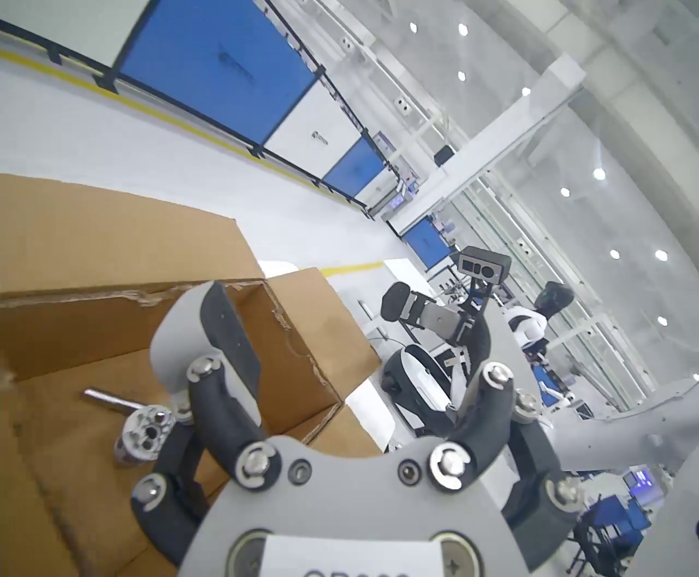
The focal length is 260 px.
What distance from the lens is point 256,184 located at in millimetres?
2499

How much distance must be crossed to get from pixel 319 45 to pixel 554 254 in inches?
266.09

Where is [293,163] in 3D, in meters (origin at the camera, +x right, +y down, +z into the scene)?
(-0.814, -1.660, 3.406)

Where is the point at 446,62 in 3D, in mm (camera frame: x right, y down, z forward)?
(1943, -4824, 5285)

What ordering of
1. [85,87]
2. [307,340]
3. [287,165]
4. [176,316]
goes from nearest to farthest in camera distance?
1. [176,316]
2. [307,340]
3. [85,87]
4. [287,165]

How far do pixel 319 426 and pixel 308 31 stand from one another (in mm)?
7019

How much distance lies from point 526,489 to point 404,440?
2055 mm

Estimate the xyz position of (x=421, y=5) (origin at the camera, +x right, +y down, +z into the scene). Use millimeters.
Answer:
(1333, -5733, 4831)

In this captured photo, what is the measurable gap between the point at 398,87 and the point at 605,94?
3.759 m

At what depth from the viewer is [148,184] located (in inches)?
55.38

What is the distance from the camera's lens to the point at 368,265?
3.775 metres

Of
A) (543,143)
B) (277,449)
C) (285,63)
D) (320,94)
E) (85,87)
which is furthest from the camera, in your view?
(543,143)

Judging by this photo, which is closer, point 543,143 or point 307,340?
point 307,340

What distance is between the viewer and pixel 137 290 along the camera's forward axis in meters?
0.259

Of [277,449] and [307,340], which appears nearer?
[277,449]

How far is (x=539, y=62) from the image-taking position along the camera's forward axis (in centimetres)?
411.5

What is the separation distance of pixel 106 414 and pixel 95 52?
2.383 metres

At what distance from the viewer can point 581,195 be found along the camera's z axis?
17.501 feet

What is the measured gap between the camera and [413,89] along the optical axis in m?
5.603

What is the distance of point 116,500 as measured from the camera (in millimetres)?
247

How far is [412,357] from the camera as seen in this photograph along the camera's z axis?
6.689 ft

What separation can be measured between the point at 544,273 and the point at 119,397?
24.293 ft

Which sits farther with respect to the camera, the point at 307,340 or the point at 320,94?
the point at 320,94
